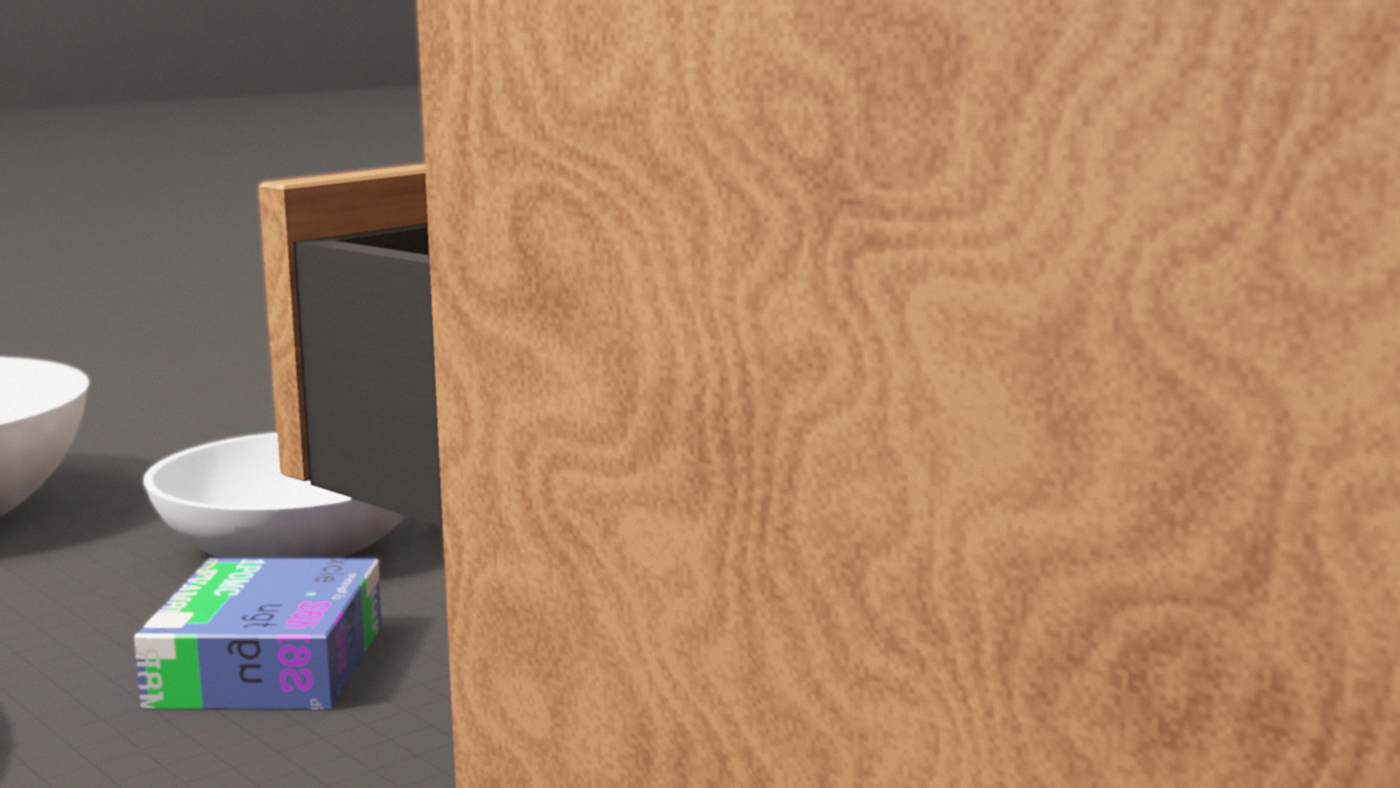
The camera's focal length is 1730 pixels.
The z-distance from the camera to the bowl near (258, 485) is eighty-five centimetres.
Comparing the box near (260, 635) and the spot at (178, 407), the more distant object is the spot at (178, 407).
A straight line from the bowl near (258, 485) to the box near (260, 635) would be twenty-three centimetres long.
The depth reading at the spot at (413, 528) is eighty-four centimetres.
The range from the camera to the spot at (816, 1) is thirty-two centimetres.
